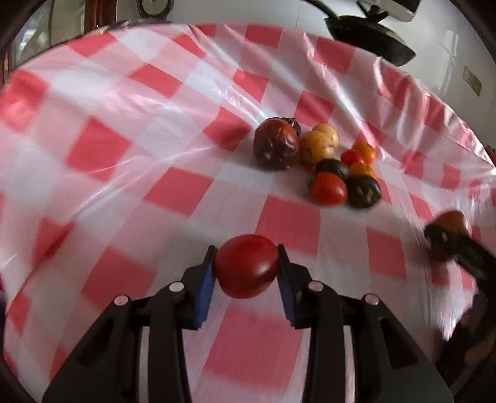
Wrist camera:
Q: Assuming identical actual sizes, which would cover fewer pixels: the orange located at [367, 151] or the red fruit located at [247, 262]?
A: the orange
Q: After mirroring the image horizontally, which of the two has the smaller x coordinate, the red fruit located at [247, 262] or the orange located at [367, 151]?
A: the orange
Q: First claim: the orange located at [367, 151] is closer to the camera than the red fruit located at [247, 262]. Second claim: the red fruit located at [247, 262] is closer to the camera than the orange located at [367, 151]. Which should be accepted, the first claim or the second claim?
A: the second claim
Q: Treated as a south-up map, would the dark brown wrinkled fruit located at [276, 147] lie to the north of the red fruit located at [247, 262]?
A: no
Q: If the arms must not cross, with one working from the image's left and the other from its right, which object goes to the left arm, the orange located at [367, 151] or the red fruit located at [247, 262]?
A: the red fruit
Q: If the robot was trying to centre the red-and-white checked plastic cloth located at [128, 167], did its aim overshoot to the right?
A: yes
